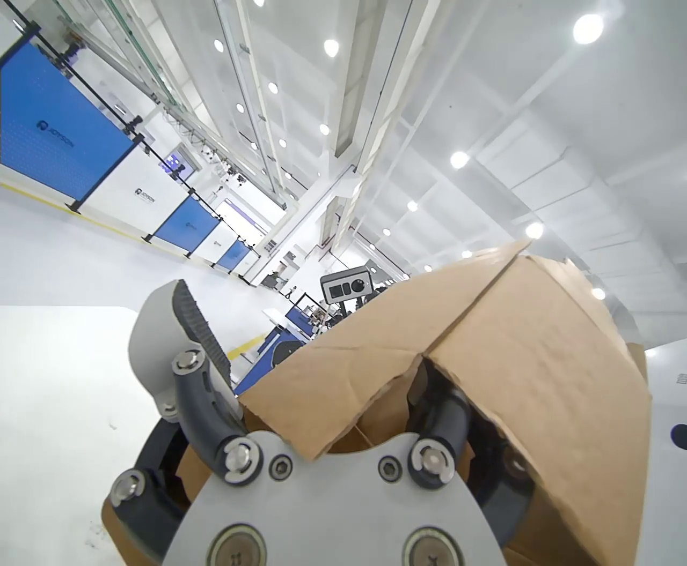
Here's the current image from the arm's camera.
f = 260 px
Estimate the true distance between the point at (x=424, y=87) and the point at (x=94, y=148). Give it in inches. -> 154.1 in
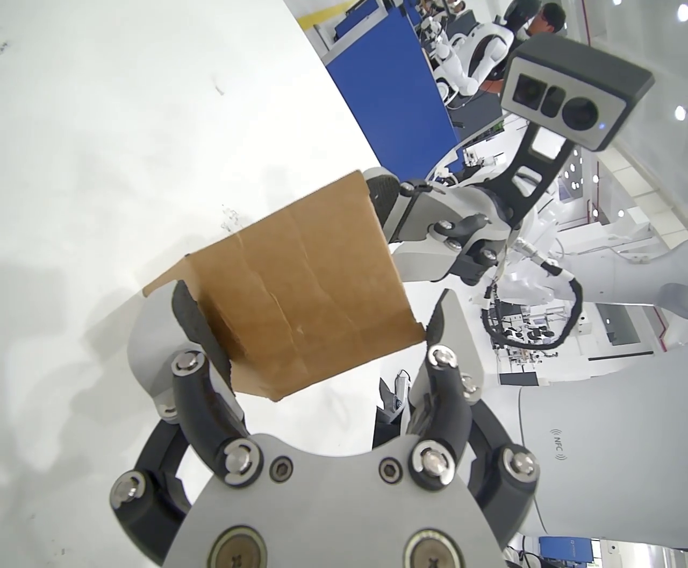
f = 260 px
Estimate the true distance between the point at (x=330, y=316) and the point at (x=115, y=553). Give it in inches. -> 6.6 in
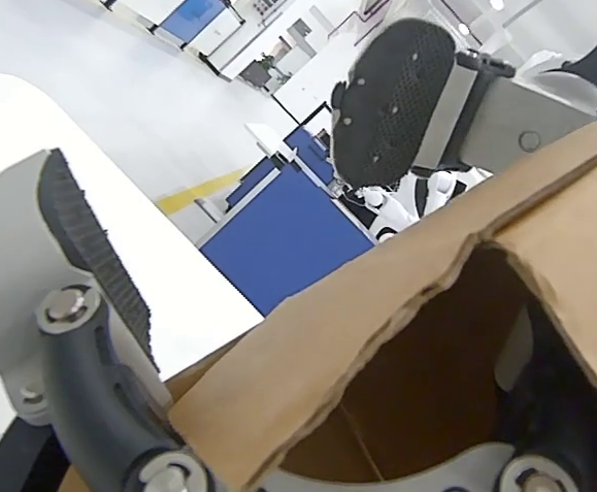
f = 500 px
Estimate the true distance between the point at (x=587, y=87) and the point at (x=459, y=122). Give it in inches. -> 2.6 in
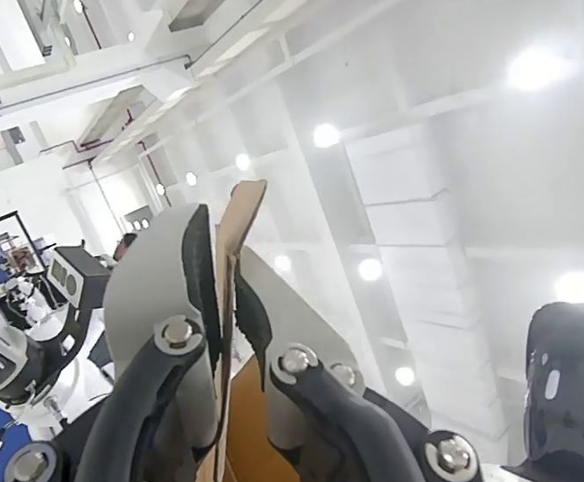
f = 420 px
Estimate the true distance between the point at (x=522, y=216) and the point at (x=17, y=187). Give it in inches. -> 257.7 in
